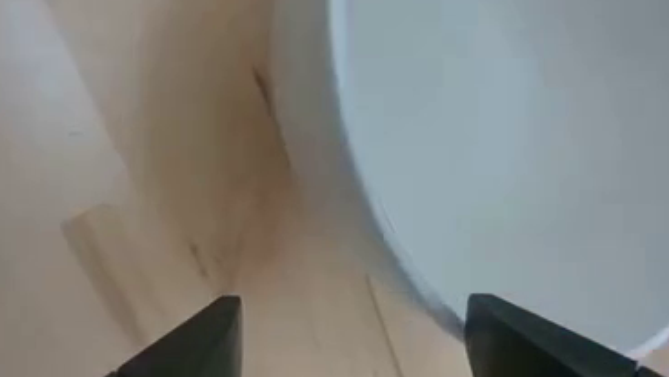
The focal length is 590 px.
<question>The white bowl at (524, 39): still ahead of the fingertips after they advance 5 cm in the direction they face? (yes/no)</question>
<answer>yes</answer>
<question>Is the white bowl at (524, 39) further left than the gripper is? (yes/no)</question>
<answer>no</answer>
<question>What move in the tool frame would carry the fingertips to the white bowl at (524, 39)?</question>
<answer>right by 6.2 cm, up by 4.2 cm and forward by 10.0 cm</answer>
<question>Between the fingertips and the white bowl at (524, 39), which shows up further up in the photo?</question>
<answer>the white bowl at (524, 39)</answer>
